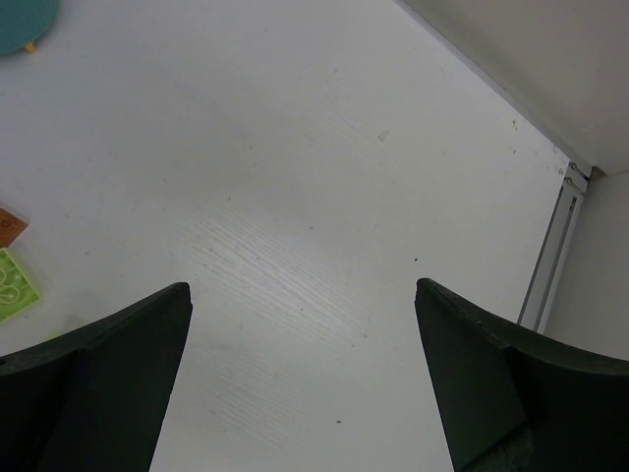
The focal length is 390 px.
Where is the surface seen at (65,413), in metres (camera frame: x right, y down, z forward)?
(-0.049, 0.034, 0.075)

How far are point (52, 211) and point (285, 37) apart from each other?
29.3 cm

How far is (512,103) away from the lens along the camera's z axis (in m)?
0.546

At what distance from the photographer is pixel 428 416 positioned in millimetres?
411

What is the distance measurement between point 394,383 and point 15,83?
446 mm

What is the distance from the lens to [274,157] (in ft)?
1.306

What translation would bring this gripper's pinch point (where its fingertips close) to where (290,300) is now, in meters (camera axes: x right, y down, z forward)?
(-0.020, 0.041, 0.230)

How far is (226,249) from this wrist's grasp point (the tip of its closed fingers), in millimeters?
230

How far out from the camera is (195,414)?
331 mm

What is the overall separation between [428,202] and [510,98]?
227 mm

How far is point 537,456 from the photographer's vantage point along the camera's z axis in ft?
0.229

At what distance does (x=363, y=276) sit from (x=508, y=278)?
8.12 inches

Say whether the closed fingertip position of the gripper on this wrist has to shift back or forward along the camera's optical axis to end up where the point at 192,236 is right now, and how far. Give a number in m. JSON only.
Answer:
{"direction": "forward", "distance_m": 0.207}

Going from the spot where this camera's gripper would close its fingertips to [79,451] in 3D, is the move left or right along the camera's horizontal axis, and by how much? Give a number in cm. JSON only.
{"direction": "left", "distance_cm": 4.4}

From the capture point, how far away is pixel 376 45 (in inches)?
18.63

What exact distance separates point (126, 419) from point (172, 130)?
318 mm

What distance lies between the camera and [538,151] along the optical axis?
21.54 inches

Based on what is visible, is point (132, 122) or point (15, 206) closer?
point (15, 206)

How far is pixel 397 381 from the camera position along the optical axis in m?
0.405

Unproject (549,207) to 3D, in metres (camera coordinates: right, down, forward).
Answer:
(0.325, -0.043, 0.537)

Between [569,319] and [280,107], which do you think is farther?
[569,319]

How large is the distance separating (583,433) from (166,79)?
1.338 feet

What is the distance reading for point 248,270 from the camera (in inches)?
14.52

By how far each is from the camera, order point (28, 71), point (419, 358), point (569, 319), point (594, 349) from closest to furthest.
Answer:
point (28, 71)
point (419, 358)
point (594, 349)
point (569, 319)

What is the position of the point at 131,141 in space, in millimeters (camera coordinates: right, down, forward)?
(-168, -89, 351)

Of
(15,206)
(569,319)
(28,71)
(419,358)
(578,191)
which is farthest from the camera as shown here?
(578,191)

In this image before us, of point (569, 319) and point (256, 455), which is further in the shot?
point (569, 319)
